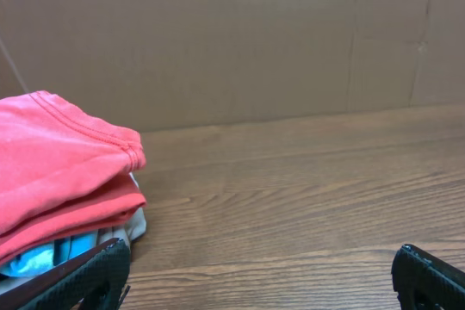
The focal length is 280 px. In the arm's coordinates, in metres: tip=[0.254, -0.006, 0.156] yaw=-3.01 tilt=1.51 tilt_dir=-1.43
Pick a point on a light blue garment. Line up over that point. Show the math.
Light blue garment: pixel (49, 254)
Spot straight below the gripper: below the picture
Offset right in the picture ≈ -0.178 m
Offset up in the picture ≈ 0.087 m
Picture right, in the arm's axes = (cos(yaw), sin(yaw)) = (cos(-3.01), sin(-3.01)) = (-0.991, -0.131)
Picture up, in the arm's axes = (-sin(yaw), cos(yaw)) = (0.131, -0.991)
Move = offset right × picture right + offset up × picture up = -0.178 × (-0.991, -0.131) + 0.087 × (0.131, -0.991) = (0.188, -0.063) m
Target = tip + move = (0.254, -0.006) + (0.188, -0.063) = (0.442, -0.069) m
Length of the move = √(0.188² + (-0.063)²) = 0.198 m
Already lined up (within 0.02 m)? 0.198 ≥ 0.02, so no
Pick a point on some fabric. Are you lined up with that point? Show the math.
Fabric: pixel (70, 195)
Spot straight below the gripper: below the picture
Offset right in the picture ≈ -0.164 m
Offset up in the picture ≈ 0.117 m
Picture right, in the arm's axes = (cos(yaw), sin(yaw)) = (cos(-3.01), sin(-3.01)) = (-0.991, -0.131)
Picture up, in the arm's axes = (-sin(yaw), cos(yaw)) = (0.131, -0.991)
Move = offset right × picture right + offset up × picture up = -0.164 × (-0.991, -0.131) + 0.117 × (0.131, -0.991) = (0.178, -0.094) m
Target = tip + move = (0.254, -0.006) + (0.178, -0.094) = (0.432, -0.100) m
Length of the move = √(0.178² + (-0.094)²) = 0.201 m
Lined up (within 0.02 m)? 0.201 ≥ 0.02, so no
